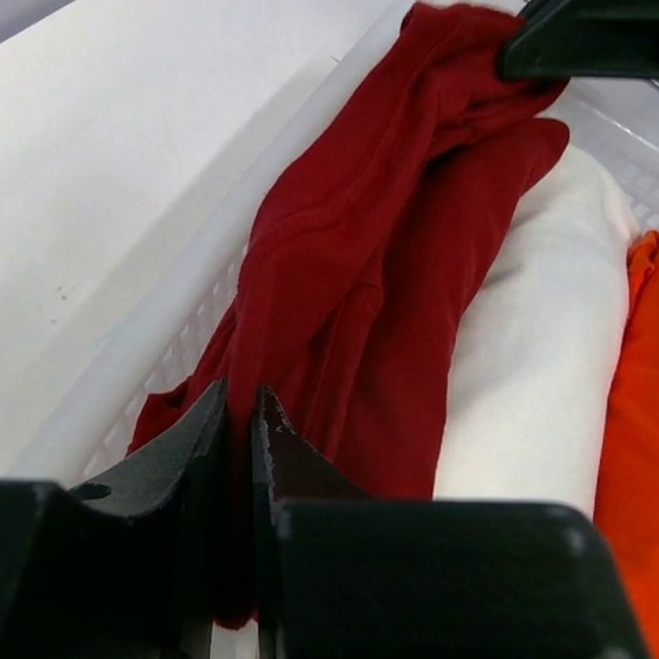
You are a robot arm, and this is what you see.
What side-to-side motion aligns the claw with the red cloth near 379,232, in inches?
right 1.8 in
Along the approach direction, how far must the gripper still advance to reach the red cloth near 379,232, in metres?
roughly 0.064 m
